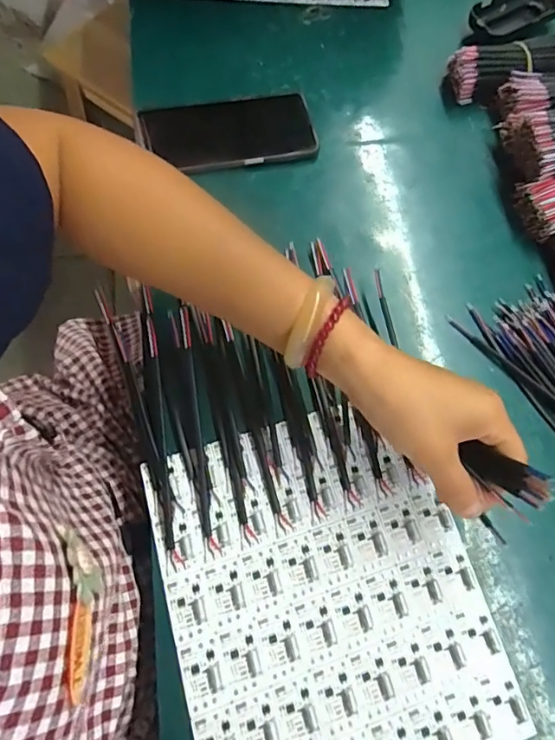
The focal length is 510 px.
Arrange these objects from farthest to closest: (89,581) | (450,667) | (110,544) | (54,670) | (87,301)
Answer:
(87,301), (450,667), (110,544), (89,581), (54,670)

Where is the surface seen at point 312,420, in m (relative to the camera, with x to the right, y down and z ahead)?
(0.029, 0.037, 0.395)

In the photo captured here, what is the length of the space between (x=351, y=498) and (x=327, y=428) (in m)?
0.053

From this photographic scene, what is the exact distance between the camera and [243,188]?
461 mm

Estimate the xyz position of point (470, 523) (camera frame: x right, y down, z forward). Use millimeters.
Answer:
(142, 110, 372)

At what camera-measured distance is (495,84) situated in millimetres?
470

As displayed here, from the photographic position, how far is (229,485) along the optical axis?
1.252ft

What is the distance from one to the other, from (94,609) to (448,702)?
233mm

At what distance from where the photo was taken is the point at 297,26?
0.517 metres

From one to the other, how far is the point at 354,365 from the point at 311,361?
0.027 m

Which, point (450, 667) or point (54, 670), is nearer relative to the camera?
point (54, 670)

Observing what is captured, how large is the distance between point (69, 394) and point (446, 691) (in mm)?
401

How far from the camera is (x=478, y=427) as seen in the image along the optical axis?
293mm

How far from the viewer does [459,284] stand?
431mm

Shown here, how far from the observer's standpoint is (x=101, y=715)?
295 mm

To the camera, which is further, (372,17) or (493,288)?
(372,17)

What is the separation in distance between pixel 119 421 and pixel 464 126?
1.466 feet

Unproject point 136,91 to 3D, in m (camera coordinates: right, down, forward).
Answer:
(-0.137, -0.275, 0.500)

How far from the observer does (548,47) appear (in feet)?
1.533

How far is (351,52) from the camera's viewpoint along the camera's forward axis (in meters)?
0.503

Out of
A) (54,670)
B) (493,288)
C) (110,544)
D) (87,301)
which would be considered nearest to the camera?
(54,670)

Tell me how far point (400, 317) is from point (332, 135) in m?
0.196

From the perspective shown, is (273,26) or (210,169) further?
(273,26)
